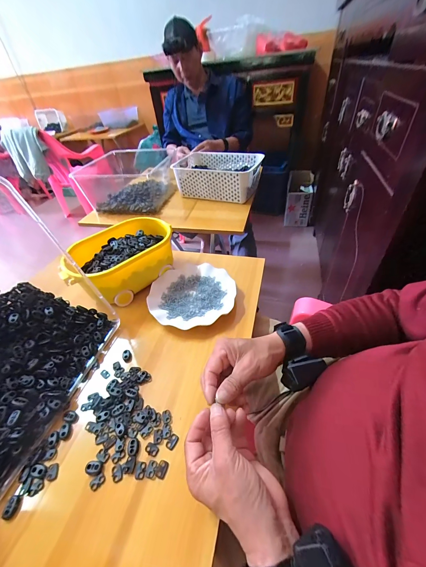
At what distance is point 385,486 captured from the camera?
0.190m

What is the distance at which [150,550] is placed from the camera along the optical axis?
0.257 m

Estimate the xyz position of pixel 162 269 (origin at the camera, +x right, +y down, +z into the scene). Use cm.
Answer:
(-11.9, -3.2, 55.2)

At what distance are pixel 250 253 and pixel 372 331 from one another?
836mm

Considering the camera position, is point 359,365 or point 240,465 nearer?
point 240,465

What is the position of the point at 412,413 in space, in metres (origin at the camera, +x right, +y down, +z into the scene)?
(0.178, 0.116, 0.210)

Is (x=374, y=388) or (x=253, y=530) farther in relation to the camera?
(x=374, y=388)

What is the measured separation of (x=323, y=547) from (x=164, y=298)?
1.372ft

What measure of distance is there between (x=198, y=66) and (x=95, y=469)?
1.650 metres

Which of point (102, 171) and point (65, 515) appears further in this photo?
point (102, 171)

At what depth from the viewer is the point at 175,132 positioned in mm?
1301

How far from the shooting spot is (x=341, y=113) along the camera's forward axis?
104.1 cm

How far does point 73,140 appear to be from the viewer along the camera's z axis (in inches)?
90.15

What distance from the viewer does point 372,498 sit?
19.4cm

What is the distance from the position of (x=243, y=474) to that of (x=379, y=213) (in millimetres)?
686

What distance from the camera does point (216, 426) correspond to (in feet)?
0.880

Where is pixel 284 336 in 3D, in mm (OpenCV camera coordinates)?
(105, 78, 347)

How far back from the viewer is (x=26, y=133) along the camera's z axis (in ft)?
4.816

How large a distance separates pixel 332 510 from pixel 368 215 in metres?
0.656

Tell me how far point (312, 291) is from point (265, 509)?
1.087 meters

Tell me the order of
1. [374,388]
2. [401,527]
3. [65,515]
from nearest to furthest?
[401,527], [374,388], [65,515]

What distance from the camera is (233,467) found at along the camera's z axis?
23.4 cm

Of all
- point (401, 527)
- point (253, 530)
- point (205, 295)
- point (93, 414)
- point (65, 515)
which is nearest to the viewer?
point (401, 527)
